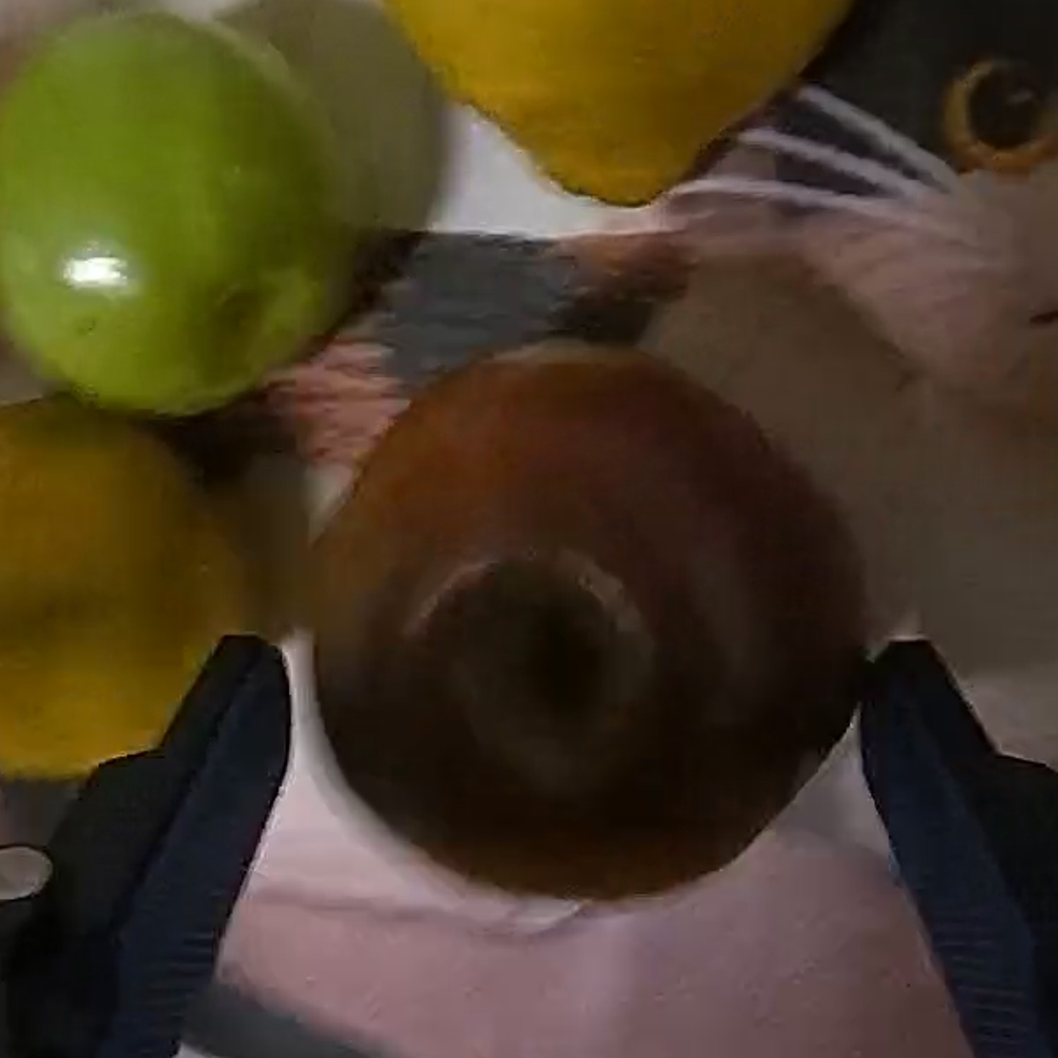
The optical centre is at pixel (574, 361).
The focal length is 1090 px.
xyz of the green apple relative to the camera, in metres, axes x right, y down, z forward. -> (-0.052, -0.020, 0.129)
